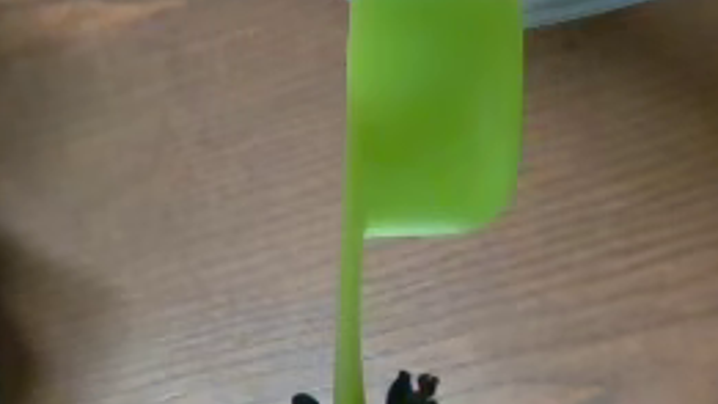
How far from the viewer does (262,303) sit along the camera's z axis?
32.7cm

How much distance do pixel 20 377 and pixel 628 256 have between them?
22.6 cm

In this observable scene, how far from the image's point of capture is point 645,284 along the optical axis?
32.4 cm

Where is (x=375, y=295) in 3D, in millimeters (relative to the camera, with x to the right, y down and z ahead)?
(6, 34, 326)

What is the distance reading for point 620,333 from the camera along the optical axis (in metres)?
0.32

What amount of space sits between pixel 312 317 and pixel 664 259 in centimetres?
12.8

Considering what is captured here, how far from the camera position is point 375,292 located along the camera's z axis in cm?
32.7

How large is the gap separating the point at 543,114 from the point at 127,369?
17.9 centimetres

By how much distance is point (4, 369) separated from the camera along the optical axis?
32.7cm

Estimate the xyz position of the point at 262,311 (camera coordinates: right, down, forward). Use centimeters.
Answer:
(-3.5, 4.0, 32.7)

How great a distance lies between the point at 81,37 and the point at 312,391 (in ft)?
0.52

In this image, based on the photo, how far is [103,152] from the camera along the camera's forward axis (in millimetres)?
333

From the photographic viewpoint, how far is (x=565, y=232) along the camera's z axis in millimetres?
326

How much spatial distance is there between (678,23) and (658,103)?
3.1cm

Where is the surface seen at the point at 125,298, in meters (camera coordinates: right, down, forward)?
(-0.086, 0.035, 0.328)

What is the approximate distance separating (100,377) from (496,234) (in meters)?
0.15

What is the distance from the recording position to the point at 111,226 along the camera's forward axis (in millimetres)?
330

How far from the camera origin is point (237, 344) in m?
0.33
